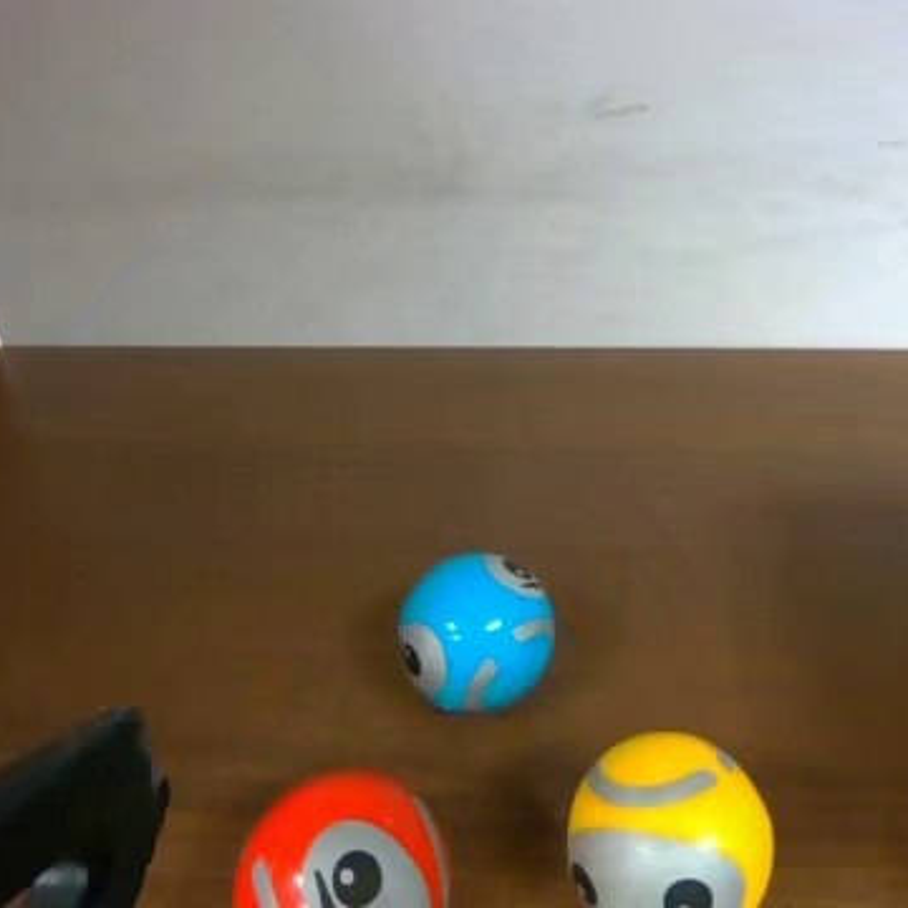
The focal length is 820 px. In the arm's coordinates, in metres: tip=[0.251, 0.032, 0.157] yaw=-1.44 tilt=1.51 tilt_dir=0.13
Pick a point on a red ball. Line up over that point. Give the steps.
Red ball: at (344, 848)
Spot straight below the gripper: below the image
Gap right in the image: about -0.057 m
Gap up in the image: about 0.065 m
Image right, in the arm's axes = (cos(yaw), sin(yaw)) = (cos(-1.44), sin(-1.44)) = (0.130, -0.991)
Image up, in the arm's axes = (-sin(yaw), cos(yaw)) = (0.991, 0.130)
Move = gap right * image right + gap up * image up = -0.057 * (0.130, -0.991) + 0.065 * (0.991, 0.130) = (0.057, 0.065) m
Target = tip + move = (0.251, 0.032) + (0.057, 0.065) = (0.308, 0.097) m
Distance to move = sqrt(0.057^2 + 0.065^2) = 0.086 m
Lined up already (within 0.02 m)? 0.086 >= 0.02, so no
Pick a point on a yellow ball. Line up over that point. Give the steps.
Yellow ball: at (669, 831)
Spot straight below the gripper: below the image
Gap right in the image: about 0.027 m
Gap up in the image: about 0.071 m
Image right, in the arm's axes = (cos(yaw), sin(yaw)) = (cos(-1.44), sin(-1.44)) = (0.130, -0.991)
Image up, in the arm's axes = (-sin(yaw), cos(yaw)) = (0.991, 0.130)
Move = gap right * image right + gap up * image up = 0.027 * (0.130, -0.991) + 0.071 * (0.991, 0.130) = (0.074, -0.018) m
Target = tip + move = (0.251, 0.032) + (0.074, -0.018) = (0.325, 0.014) m
Distance to move = sqrt(0.074^2 + (-0.018)^2) = 0.076 m
Lined up already (within 0.02 m)? 0.076 >= 0.02, so no
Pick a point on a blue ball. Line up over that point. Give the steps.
Blue ball: at (480, 614)
Spot straight below the gripper: below the image
Gap right in the image: about -0.030 m
Gap up in the image: about 0.161 m
Image right, in the arm's axes = (cos(yaw), sin(yaw)) = (cos(-1.44), sin(-1.44)) = (0.130, -0.991)
Image up, in the arm's axes = (-sin(yaw), cos(yaw)) = (0.991, 0.130)
Move = gap right * image right + gap up * image up = -0.030 * (0.130, -0.991) + 0.161 * (0.991, 0.130) = (0.156, 0.051) m
Target = tip + move = (0.251, 0.032) + (0.156, 0.051) = (0.407, 0.083) m
Distance to move = sqrt(0.156^2 + 0.051^2) = 0.164 m
Lined up already (within 0.02 m)? 0.164 >= 0.02, so no
